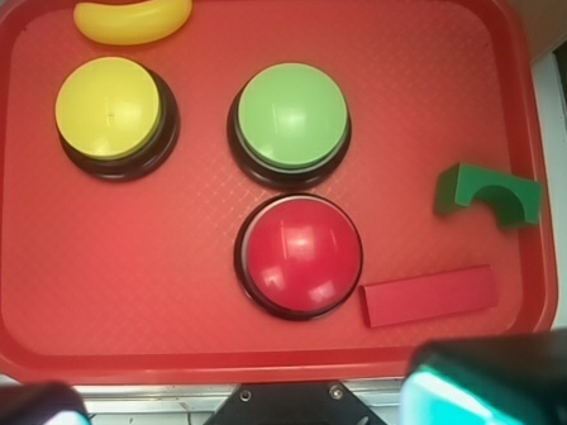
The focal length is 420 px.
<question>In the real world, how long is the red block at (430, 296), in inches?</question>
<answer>~3.7 in</answer>
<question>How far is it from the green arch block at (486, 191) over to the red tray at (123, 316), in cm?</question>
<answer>~26.7 cm</answer>
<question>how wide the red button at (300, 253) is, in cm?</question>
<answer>~8.1 cm</answer>
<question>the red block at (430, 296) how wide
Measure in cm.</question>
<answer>~3.0 cm</answer>
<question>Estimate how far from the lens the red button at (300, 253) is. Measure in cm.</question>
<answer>~26.7 cm</answer>
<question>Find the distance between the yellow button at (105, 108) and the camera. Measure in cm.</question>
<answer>~26.7 cm</answer>
